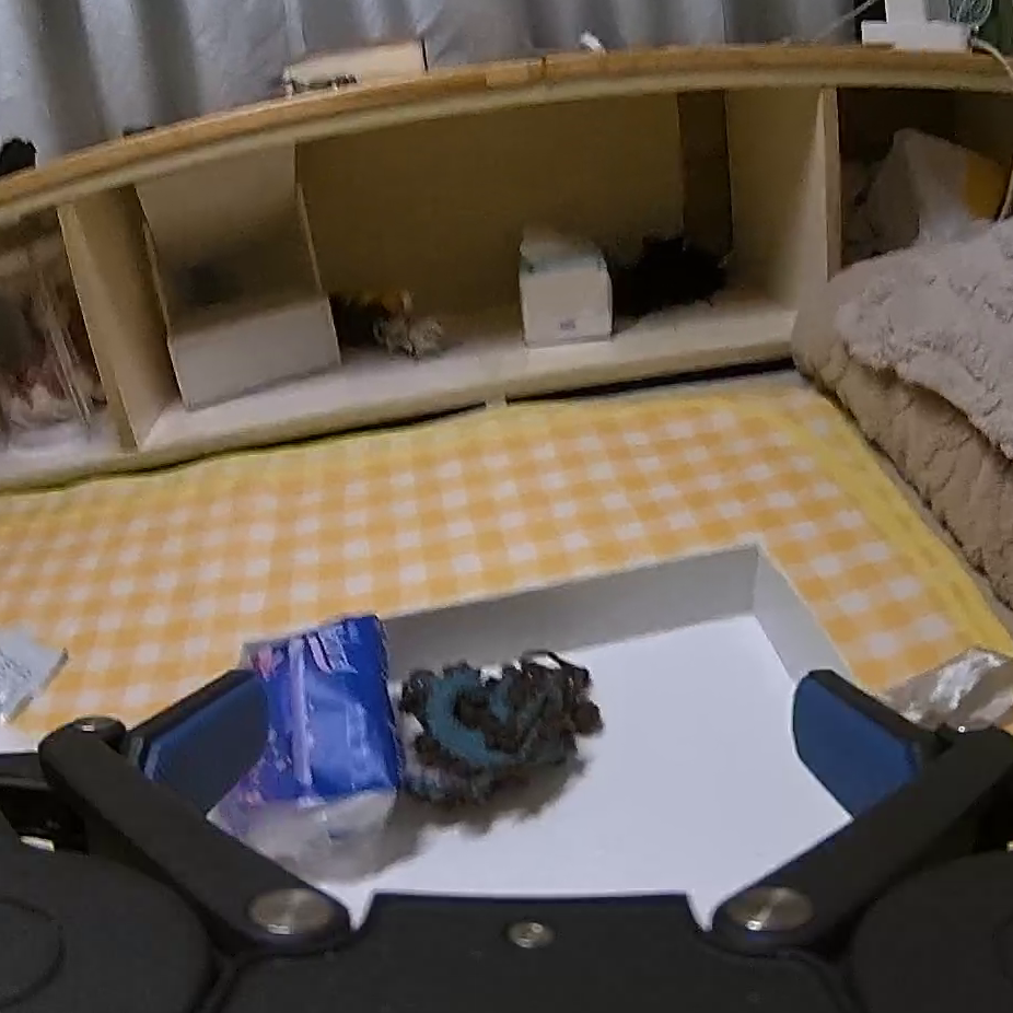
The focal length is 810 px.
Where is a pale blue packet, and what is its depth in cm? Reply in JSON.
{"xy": [1, 679], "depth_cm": 48.0}
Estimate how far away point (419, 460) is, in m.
0.692
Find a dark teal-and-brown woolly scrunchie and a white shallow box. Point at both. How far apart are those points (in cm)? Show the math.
Dark teal-and-brown woolly scrunchie: at (504, 718), depth ≈ 39.4 cm
White shallow box: at (783, 592), depth ≈ 45.3 cm
Gap across the image ≈ 16.8 cm
Depth gap = 45.3 − 39.4 = 5.9 cm
Distance = √(gap across the image² + depth gap²) = √(16.8² + 5.9²) = 17.8 cm
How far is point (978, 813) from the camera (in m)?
0.070
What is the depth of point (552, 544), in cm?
58.4
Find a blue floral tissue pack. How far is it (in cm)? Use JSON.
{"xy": [329, 729], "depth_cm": 38.0}
